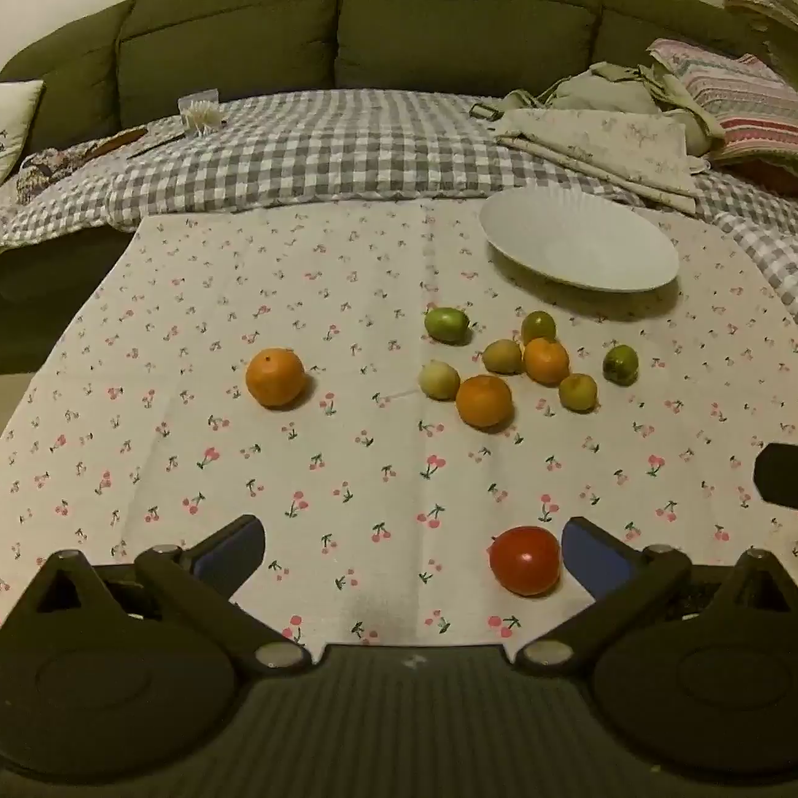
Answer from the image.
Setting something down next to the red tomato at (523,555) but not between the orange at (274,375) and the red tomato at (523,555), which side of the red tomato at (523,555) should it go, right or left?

right

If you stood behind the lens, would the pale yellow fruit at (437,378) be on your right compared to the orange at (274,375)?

yes

